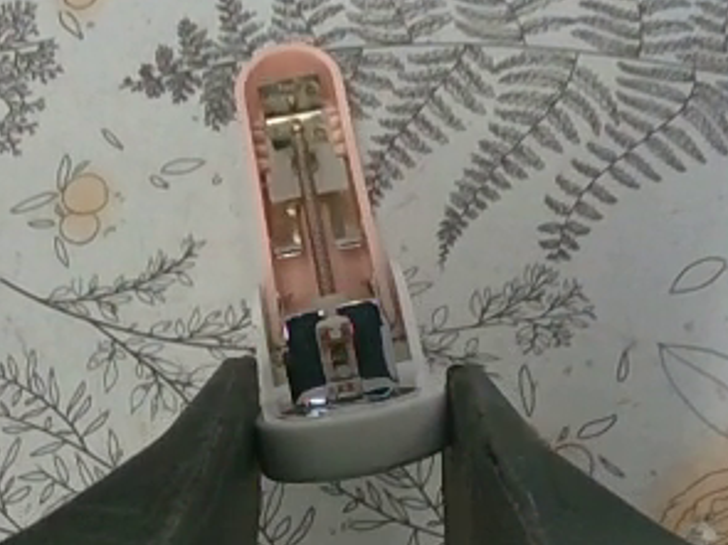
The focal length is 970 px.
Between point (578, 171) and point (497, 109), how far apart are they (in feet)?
0.073

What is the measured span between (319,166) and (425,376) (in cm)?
6.7

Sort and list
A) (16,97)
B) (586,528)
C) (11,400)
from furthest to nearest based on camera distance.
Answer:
1. (16,97)
2. (11,400)
3. (586,528)

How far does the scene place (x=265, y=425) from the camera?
0.378 ft

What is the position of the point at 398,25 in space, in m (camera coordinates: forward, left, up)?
(0.217, -0.008, 0.055)

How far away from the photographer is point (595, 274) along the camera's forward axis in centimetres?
19.3

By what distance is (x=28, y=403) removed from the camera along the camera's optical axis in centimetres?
19.3

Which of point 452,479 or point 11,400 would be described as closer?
point 452,479

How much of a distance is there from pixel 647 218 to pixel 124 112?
11.5 centimetres

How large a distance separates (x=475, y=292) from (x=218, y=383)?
0.077 metres

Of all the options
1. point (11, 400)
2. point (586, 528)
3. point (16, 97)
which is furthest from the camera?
point (16, 97)

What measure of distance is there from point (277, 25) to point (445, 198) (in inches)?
2.26

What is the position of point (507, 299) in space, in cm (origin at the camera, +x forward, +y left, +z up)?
(19.3, -2.8, -0.5)

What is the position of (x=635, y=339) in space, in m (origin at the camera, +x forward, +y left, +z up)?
(0.188, -0.053, -0.013)

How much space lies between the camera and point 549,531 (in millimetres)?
83

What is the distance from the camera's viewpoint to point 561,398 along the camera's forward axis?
18.5 centimetres

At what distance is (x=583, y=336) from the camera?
189mm

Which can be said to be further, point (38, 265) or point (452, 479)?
point (38, 265)

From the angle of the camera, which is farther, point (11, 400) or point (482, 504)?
point (11, 400)

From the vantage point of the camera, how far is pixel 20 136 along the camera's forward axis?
0.705 ft

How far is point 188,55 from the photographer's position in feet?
0.717

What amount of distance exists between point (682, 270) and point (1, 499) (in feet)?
0.463

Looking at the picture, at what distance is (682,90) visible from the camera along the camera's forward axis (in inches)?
8.09
